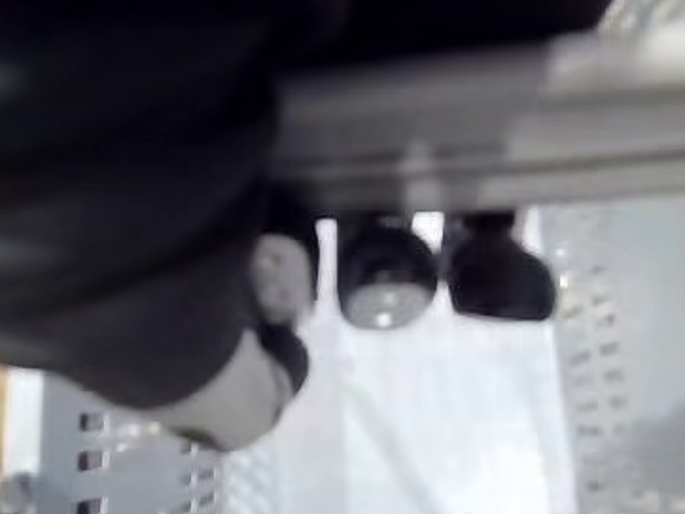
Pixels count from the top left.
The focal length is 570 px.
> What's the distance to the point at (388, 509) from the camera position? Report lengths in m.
0.32 m.
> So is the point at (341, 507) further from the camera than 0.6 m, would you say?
No.
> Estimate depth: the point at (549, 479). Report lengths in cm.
32 cm.
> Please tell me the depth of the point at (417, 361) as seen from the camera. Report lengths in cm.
34 cm.
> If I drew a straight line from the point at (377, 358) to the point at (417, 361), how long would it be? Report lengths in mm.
23 mm.
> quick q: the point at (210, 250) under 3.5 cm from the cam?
No.
